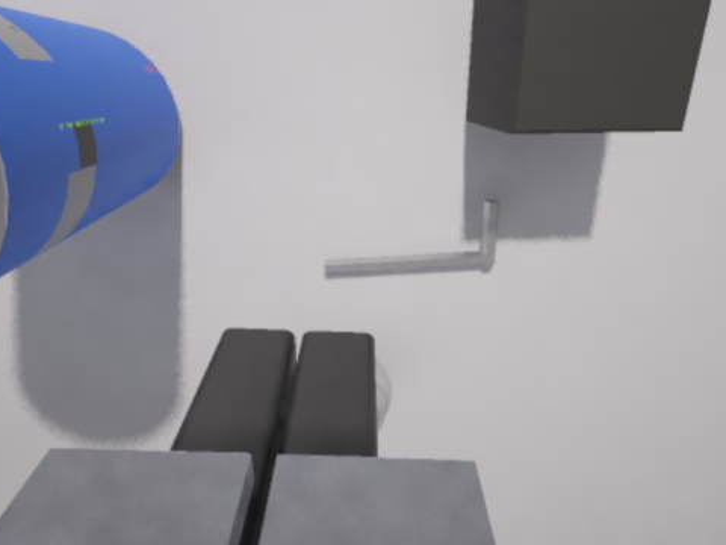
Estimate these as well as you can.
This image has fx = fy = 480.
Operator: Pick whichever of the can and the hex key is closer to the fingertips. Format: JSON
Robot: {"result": "can"}
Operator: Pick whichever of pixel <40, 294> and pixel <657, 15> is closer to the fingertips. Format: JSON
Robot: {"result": "pixel <657, 15>"}
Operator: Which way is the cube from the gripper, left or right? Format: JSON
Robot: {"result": "right"}
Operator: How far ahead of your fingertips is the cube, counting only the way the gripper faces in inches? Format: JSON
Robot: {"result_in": 3.4}
